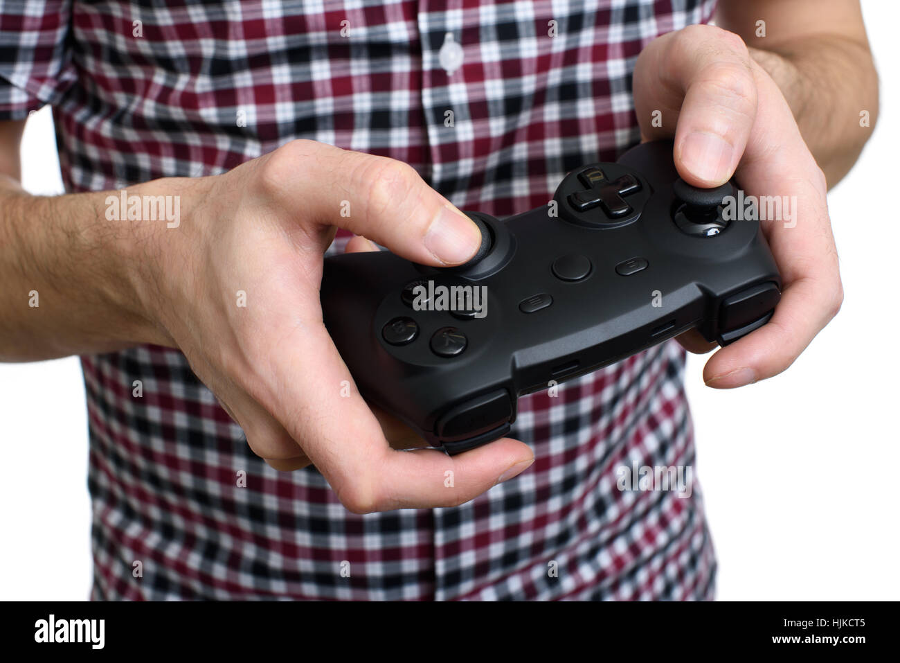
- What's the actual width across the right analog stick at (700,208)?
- 21mm.
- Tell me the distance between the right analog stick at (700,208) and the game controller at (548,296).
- 58mm.
